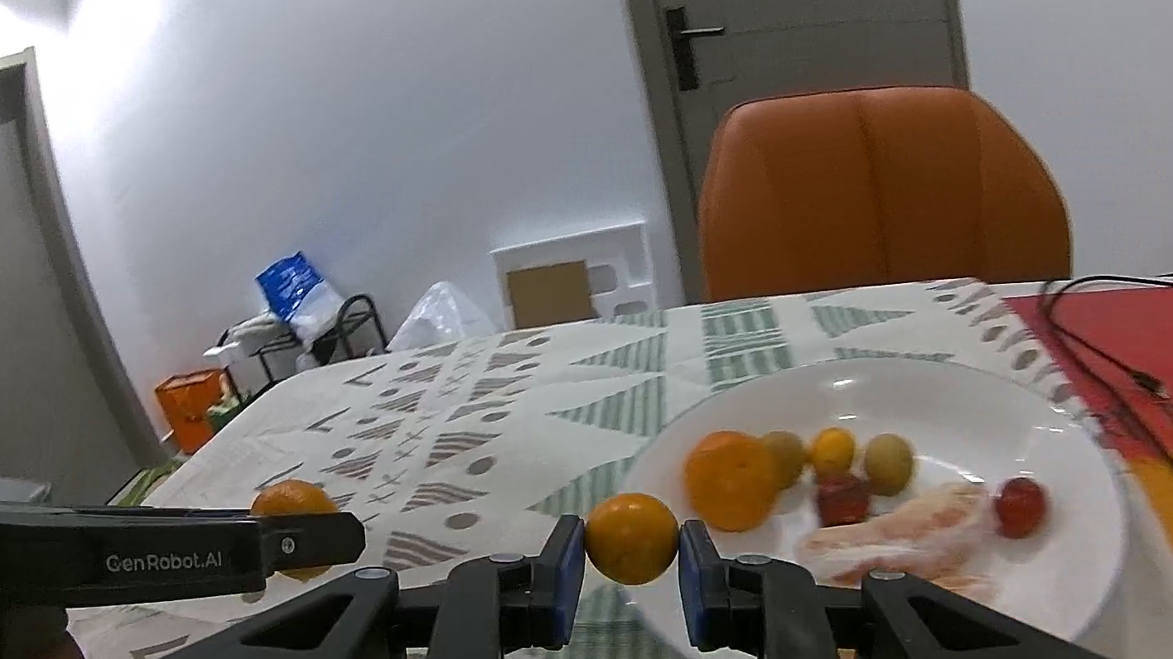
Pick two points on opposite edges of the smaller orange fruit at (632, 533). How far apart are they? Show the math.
True span ≈ 2.0 cm
Edge pixels: (632, 493), (632, 585)
Span in pixels = 585 - 493 = 92 px
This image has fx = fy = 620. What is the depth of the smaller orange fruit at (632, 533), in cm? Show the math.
Distance = focal length * true span / span in pixels = 620 * 2.0 / 92 = 13.5 cm
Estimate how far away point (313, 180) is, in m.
1.711
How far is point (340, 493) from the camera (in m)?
0.353
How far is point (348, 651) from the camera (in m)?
0.065
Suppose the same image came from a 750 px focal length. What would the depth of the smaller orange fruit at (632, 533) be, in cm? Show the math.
Distance = focal length * true span / span in pixels = 750 * 2.0 / 92 = 16.3 cm
